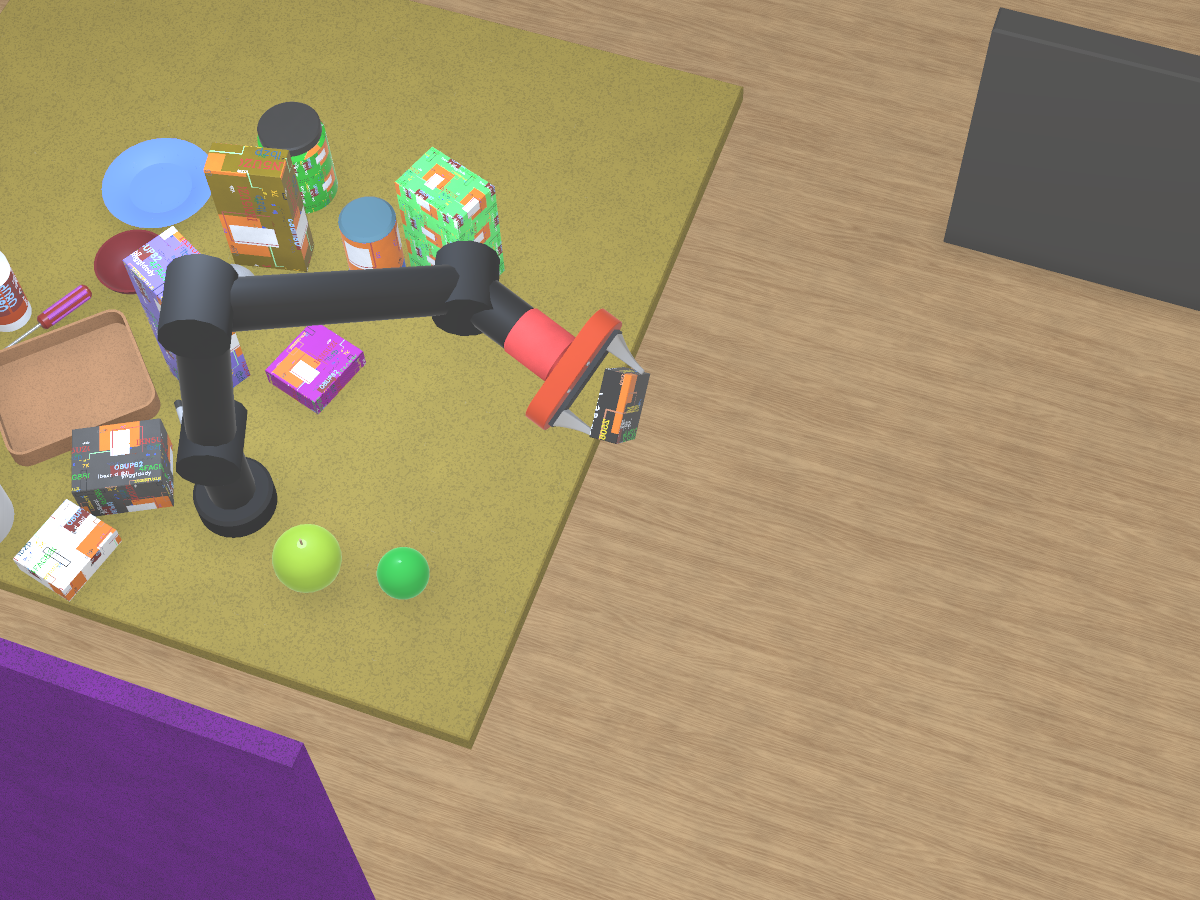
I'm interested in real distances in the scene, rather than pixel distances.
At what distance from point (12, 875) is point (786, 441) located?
139.5 cm

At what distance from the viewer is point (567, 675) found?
2792 mm

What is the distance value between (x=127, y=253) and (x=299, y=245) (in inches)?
8.88

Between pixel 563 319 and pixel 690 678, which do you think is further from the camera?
pixel 690 678

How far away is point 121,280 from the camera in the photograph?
7.227ft

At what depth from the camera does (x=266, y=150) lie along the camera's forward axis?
6.783 ft

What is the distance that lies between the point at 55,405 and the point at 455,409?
1.520 feet

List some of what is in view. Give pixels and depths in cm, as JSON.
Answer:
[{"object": "tray", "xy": [72, 385], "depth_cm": 213.1}, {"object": "screwdriver", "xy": [60, 309], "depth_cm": 216.6}]

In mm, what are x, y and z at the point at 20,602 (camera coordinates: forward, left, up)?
(2877, 909, -239)

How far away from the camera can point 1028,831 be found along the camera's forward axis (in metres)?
2.653

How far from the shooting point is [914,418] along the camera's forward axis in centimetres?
300.2

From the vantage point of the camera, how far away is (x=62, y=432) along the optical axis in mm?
2100

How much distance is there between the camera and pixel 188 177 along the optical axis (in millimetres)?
2278

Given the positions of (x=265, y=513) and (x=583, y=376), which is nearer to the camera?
(x=583, y=376)

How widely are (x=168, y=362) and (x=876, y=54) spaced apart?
174.7 cm

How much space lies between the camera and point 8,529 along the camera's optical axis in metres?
2.038

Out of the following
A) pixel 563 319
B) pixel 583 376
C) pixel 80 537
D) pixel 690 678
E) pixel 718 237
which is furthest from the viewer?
pixel 718 237

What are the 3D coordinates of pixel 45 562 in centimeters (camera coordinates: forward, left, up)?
(199.0, 60.2, -12.2)
